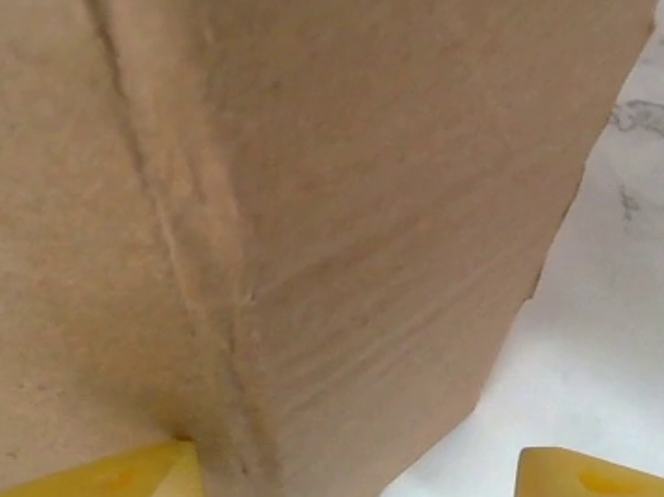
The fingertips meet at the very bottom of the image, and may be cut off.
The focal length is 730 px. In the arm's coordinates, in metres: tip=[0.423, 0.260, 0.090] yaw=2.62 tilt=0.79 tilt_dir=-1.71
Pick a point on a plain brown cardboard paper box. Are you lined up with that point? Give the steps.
Plain brown cardboard paper box: at (101, 15)
Where the gripper would land, going straight down: (481, 453)
Offset right in the image ~ 0.004 m
Offset up in the image ~ 0.033 m
Image right, in the arm's axes = (cos(yaw), sin(yaw)) = (cos(2.62), sin(2.62)) = (-0.867, 0.498)
Image up, in the arm's axes = (-sin(yaw), cos(yaw)) = (-0.498, -0.867)
Move = offset right * image right + offset up * image up = 0.004 * (-0.867, 0.498) + 0.033 * (-0.498, -0.867) = (-0.020, -0.027) m
Goal = tip + move = (0.423, 0.260) + (-0.020, -0.027) = (0.403, 0.233) m
Distance to move = sqrt((-0.020)**2 + (-0.027)**2) = 0.034 m
Lined up (within 0.02 m)? 0.034 >= 0.02, so no
